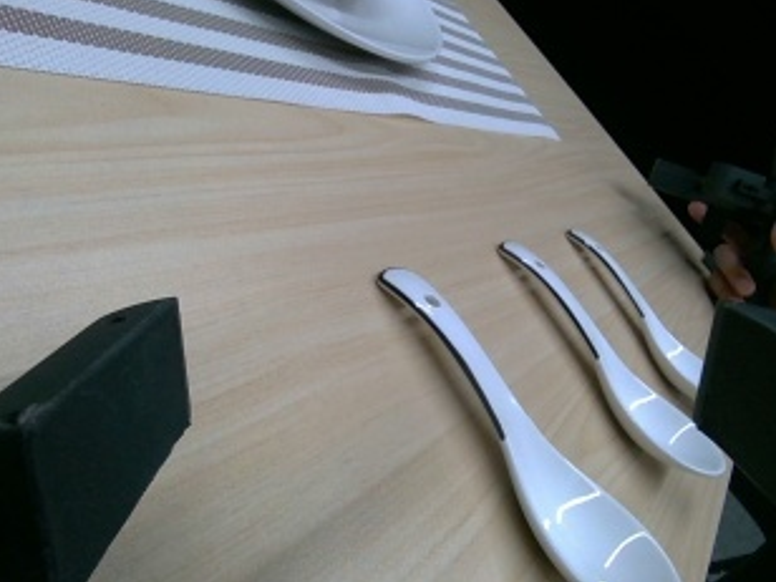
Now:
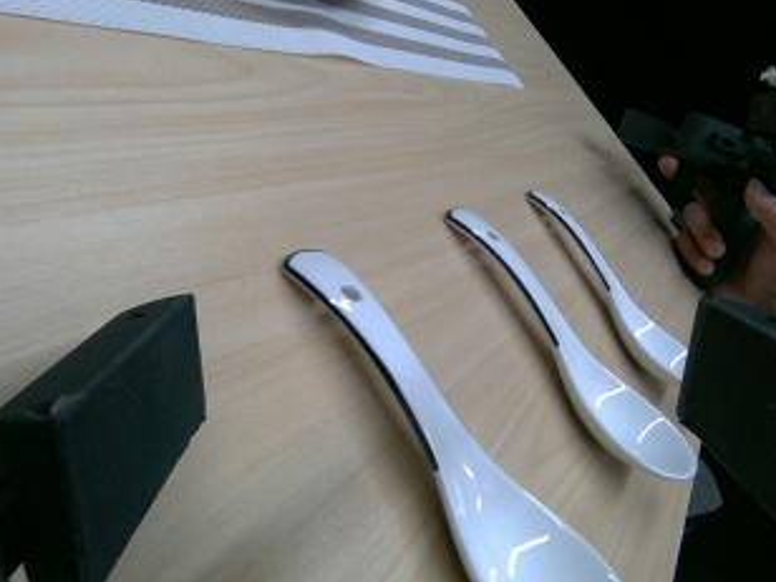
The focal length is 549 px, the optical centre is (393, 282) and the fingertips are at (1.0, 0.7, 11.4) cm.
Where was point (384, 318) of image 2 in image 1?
[459, 322]
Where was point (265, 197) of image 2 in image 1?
[360, 227]
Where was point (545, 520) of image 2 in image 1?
[592, 489]
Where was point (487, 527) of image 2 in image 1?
[546, 487]
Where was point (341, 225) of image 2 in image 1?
[417, 251]
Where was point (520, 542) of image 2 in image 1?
[572, 502]
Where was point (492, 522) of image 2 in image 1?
[549, 484]
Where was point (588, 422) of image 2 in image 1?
[625, 423]
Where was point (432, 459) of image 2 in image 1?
[499, 431]
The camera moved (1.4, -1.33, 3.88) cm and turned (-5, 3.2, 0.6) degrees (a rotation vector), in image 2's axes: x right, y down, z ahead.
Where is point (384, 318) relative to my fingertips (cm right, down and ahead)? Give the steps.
Same point in image 1: (459, 322)
Lens distortion: small
With the camera's turn undone = (459, 322) rotated by (5, -3.2, -0.6) degrees = (428, 273)
Parallax in y = 273 - 318 = -45 px
Pixels from centre = 273 - 282 = -9 px
Depth = (focal length × move down - pixels from centre × move ahead) / parallax = (549 × (-1.33) - (-9) × 3.88) / (-45) = (-730.17 - (-34.92)) / (-45) = -695.25 / (-45) = 15.4 cm
Right of the camera = (x - centre x) × depth / focal length = (384 - 393) × 15.4 / 549 = -0.3 cm
Down from the camera = (y - centre y) × depth / focal length = (318 - 282) × 15.4 / 549 = 1.0 cm
From the fingertips = (right, down, depth) - fingertips = (-0.3, 1.0, 15.4) - (1.0, 0.7, 11.4) = (-1.3, 0.3, 4.0) cm
Between the fingers? no
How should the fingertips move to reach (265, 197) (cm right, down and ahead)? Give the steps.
Same point in image 1: (360, 227)
Lens distortion: small
With the camera's turn undone = (360, 227) rotated by (5, -3.2, -0.6) degrees = (328, 178)
Parallax in x = 328 - 265 = 63 px
Pixels from centre = 328 - 393 = -65 px
Depth = (focal length × move right - pixels from centre × move ahead) / parallax = (549 × 1.4 - (-65) × 3.88) / 63 = (768.6 - (-252.2)) / 63 = 1020.8 / 63 = 16.2 cm
Right of the camera = (x - centre x) × depth / focal length = (265 - 393) × 16.2 / 549 = -3.8 cm
Down from the camera = (y - centre y) × depth / focal length = (197 - 282) × 16.2 / 549 = -2.5 cm
From the fingertips = (right, down, depth) - fingertips = (-3.8, -2.5, 16.2) - (1.0, 0.7, 11.4) = (-4.8, -3.2, 4.8) cm
Between the fingers? no
